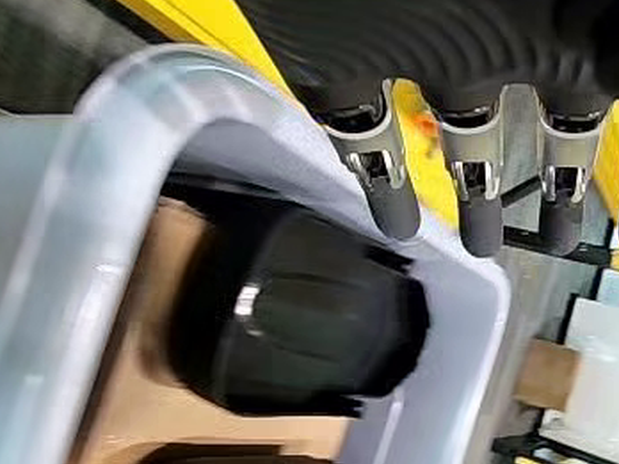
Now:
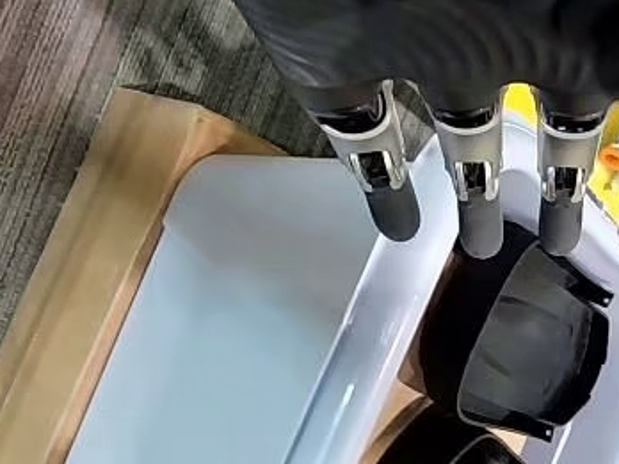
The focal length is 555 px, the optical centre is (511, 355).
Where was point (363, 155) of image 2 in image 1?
on the gripper
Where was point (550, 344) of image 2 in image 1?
[360, 315]
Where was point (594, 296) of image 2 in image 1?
[395, 263]
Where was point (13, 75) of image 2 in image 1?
out of view
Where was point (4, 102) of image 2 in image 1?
out of view
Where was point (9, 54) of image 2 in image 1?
out of view
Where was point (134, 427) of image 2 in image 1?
out of view
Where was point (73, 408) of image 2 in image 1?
out of view
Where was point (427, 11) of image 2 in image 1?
on the gripper
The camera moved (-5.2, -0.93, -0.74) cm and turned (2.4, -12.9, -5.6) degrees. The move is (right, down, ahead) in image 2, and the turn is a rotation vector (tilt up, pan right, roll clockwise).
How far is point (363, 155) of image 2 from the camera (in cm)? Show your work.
In image 1: it moves with the camera, so can't triangulate
Depth ≈ 12.8 cm
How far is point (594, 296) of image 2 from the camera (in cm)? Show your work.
In image 1: (395, 263)
Lens distortion: small
Corrected for the turn = (395, 263) rotated by (-2.4, 12.9, 5.6) degrees = (530, 284)
Disparity in x = 530 − 594 = -64 px
Pixels from centre = 530 − 511 = 19 px
Depth = (focal length × move right − pixels from centre × move ahead) ÷ disparity = (555 × (-5.2) − 19 × (-0.74)) ÷ (-64) = (-2886 − (-14.06)) ÷ (-64) = -2871.94 ÷ (-64) = 44.9 cm
